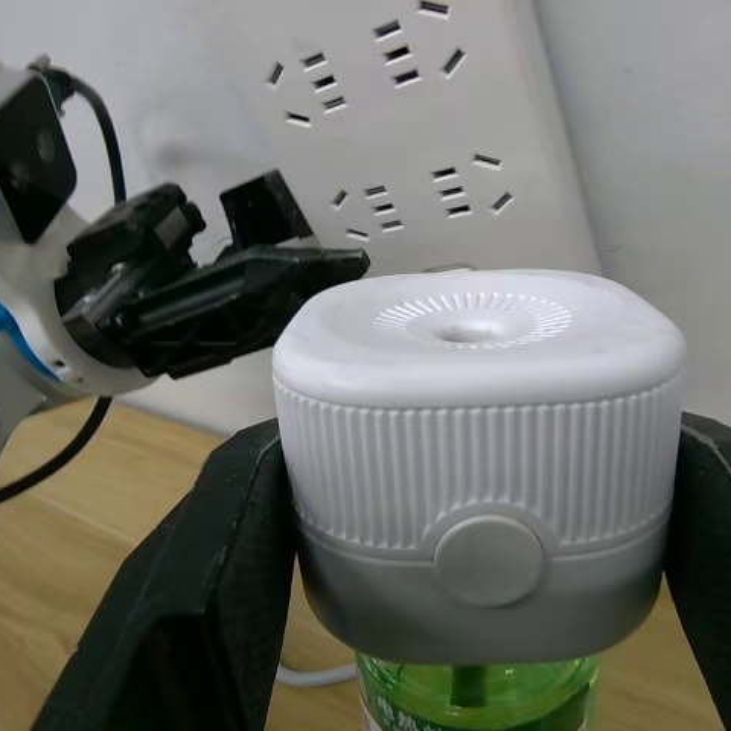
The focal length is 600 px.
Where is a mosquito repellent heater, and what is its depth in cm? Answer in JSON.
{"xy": [478, 457], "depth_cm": 6.7}
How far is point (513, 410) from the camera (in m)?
0.066
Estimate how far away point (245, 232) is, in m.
0.237
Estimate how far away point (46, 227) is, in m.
0.178
